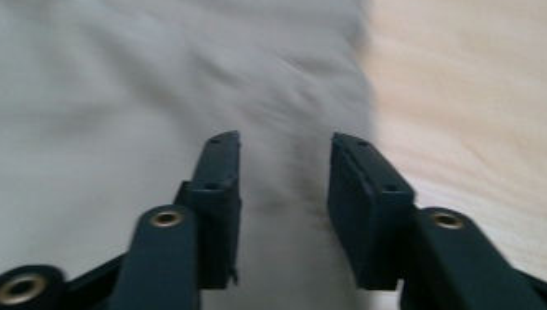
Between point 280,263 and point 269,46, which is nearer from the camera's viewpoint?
point 280,263

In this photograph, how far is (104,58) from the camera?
6.74 inches

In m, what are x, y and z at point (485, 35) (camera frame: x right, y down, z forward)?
(0.106, -0.060, 0.184)

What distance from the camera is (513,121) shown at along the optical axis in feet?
0.528

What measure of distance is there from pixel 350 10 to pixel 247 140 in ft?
0.305

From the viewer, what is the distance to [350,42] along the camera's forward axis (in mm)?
177

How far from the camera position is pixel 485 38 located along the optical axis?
18.3 cm

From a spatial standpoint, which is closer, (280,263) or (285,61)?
(280,263)

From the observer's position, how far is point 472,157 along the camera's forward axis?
151 millimetres

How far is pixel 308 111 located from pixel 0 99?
14.0 centimetres

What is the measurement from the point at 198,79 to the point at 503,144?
0.448 ft

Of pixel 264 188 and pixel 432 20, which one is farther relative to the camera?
pixel 432 20

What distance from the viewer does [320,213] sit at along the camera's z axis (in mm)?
124

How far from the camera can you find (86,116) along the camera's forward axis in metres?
0.155

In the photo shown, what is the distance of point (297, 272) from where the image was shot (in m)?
0.109

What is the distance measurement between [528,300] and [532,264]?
99 mm

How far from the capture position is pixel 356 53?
0.569ft

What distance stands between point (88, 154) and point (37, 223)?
3.3 centimetres

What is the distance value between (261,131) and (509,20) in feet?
0.478

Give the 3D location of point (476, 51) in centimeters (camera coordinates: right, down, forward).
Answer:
(9.9, -5.0, 17.8)

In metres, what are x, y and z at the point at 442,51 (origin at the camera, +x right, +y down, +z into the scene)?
(0.082, -0.050, 0.177)
